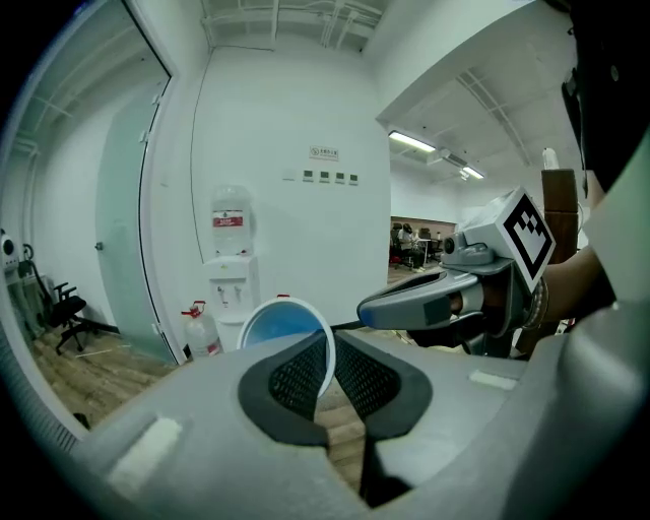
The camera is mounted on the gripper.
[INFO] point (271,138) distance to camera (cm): 101.5
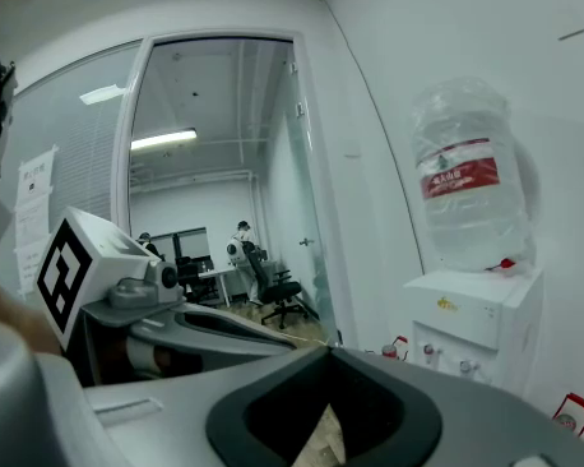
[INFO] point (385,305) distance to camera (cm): 91.0
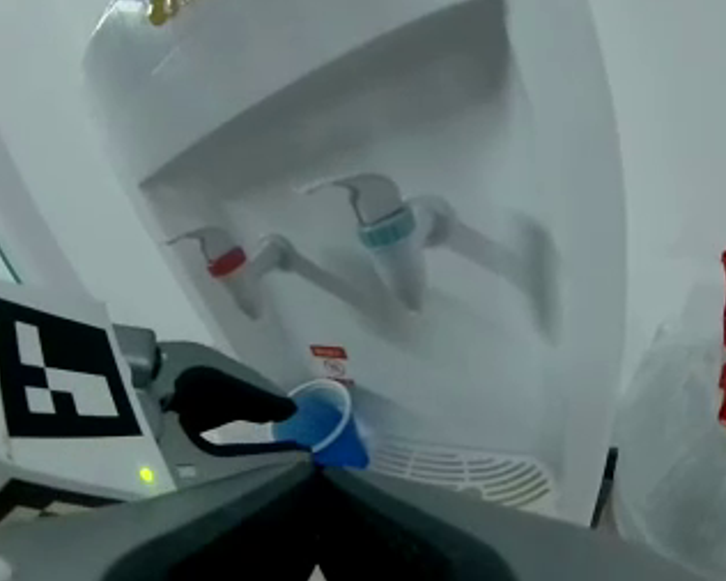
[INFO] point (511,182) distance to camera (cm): 15.1
